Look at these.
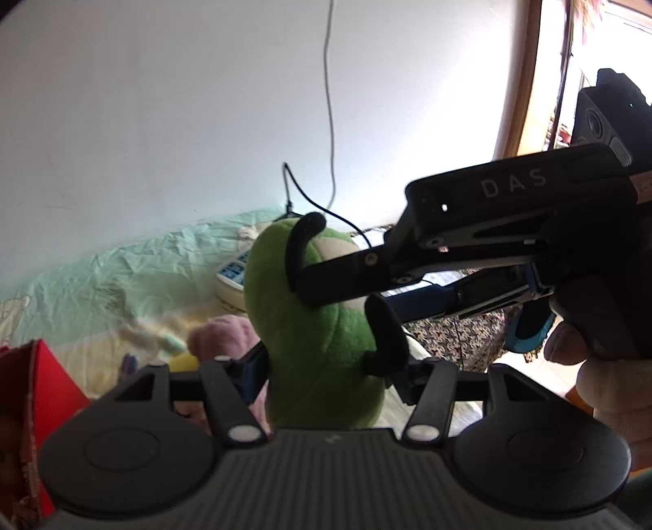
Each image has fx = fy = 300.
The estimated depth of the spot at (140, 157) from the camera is 0.45 m.
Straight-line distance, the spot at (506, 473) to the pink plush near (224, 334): 0.22 m.
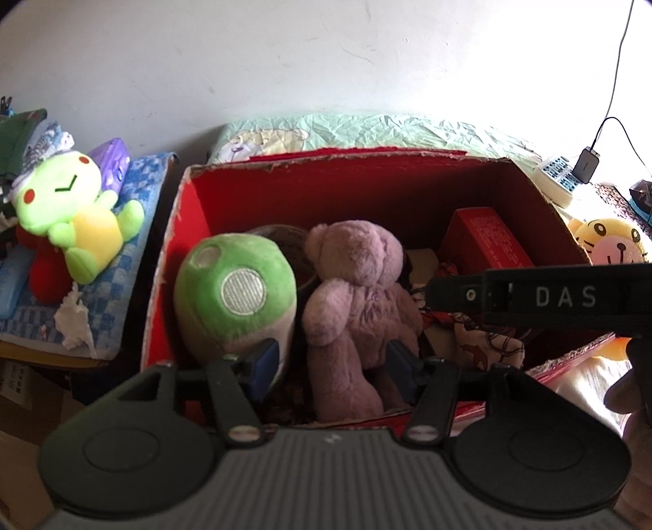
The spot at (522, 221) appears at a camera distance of 0.24 m.
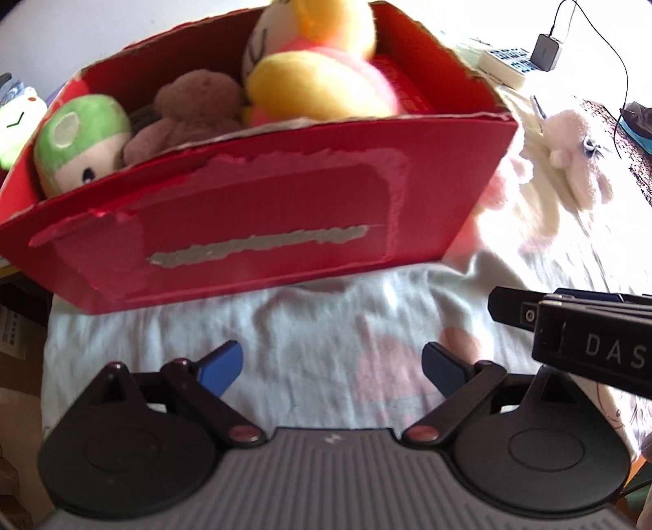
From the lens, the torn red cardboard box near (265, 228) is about 0.14 m away.
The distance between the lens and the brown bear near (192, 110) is 0.17 m.
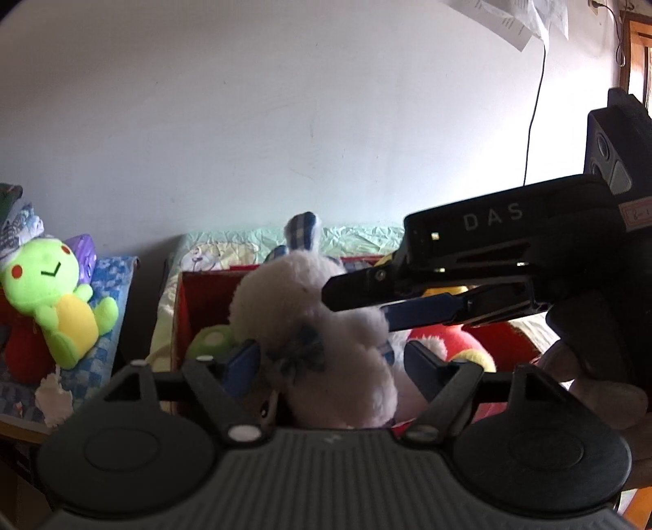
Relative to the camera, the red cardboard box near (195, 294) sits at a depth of 0.27 m.
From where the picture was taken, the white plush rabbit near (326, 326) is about 0.15 m away.
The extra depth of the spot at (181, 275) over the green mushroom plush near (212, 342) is 0.07 m.
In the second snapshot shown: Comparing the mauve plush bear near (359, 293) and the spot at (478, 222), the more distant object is the spot at (478, 222).
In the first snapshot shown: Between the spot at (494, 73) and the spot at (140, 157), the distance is 1.07 m.
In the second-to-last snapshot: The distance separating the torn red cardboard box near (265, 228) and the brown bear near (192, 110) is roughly 0.11 m.
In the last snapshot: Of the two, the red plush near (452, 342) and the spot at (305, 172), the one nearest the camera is the red plush near (452, 342).
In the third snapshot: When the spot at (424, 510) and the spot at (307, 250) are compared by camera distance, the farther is the spot at (307, 250).
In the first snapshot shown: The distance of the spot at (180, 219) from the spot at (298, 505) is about 0.63 m.
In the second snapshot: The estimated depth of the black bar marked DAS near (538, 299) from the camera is 0.08 m.
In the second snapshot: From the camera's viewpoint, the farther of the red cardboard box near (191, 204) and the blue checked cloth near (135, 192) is the blue checked cloth.
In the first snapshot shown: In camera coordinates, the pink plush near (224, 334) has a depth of 0.22 m.
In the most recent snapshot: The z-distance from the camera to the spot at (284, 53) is 0.48 m.
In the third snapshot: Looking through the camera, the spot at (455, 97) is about 0.14 m away.
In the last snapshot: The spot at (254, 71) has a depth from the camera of 0.49 m.
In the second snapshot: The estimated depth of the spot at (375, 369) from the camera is 0.20 m.
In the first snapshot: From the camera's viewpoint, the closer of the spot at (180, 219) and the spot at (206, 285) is the spot at (206, 285).
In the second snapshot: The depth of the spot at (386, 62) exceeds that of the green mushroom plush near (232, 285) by 0.33 m.
